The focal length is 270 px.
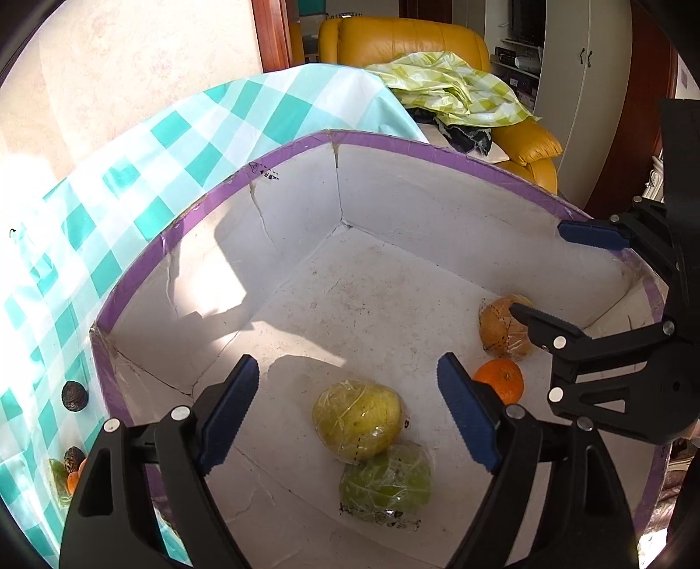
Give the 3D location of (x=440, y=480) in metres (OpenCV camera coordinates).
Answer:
(0.065, 0.136, 0.146)

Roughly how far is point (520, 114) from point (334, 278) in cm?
102.0

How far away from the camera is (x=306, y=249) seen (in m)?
0.268

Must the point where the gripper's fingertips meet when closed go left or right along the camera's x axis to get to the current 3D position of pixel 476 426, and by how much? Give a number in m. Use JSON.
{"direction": "right", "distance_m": 0.041}

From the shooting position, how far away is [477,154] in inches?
29.16

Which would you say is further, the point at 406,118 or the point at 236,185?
the point at 406,118

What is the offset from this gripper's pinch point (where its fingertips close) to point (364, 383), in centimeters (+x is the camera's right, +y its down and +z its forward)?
(1.0, 2.7, 3.7)

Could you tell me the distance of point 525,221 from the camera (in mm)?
170

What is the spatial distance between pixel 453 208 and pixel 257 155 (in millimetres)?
228

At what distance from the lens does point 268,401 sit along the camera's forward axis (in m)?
0.188

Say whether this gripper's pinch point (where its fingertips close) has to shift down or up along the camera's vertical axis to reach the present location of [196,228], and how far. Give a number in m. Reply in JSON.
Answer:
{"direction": "up", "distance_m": 0.075}

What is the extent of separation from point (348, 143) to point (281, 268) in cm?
12.9

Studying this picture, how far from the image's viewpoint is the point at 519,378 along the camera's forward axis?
0.517ft

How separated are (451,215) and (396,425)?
16.9cm

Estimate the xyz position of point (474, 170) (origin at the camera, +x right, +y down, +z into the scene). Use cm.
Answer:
(9.4, -8.8, 17.3)

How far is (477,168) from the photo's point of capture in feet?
0.560

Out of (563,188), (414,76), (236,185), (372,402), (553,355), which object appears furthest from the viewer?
(563,188)

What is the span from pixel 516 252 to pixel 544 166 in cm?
83.9

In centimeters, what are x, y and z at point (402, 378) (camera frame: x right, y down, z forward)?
(4.1, 7.0, 19.6)

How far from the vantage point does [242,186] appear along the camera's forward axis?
180 millimetres

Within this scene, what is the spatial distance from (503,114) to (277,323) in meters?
1.031

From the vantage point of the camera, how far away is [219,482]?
0.347 feet

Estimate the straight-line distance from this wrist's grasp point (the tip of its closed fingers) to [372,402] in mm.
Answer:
42

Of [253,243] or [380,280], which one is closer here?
[253,243]

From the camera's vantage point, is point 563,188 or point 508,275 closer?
point 508,275

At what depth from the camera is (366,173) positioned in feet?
0.747

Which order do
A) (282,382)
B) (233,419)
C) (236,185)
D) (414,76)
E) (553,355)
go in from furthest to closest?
(414,76) → (282,382) → (236,185) → (553,355) → (233,419)
